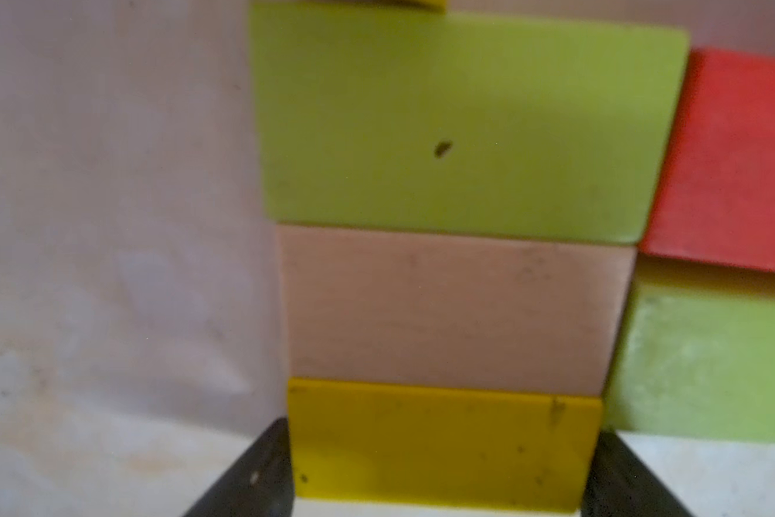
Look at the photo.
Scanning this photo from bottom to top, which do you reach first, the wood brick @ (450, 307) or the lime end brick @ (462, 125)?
The wood brick
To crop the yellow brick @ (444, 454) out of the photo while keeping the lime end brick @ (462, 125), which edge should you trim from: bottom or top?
Bottom
